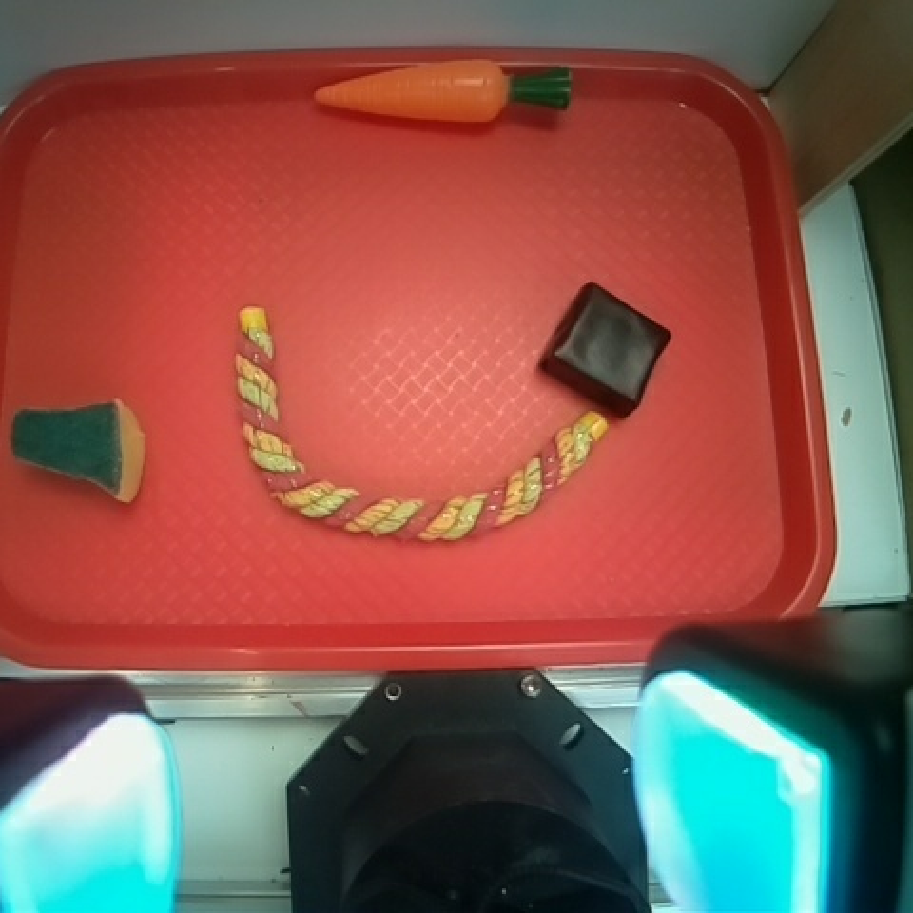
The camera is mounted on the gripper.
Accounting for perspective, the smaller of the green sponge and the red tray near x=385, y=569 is the green sponge.
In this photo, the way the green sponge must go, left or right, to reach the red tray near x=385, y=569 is right.
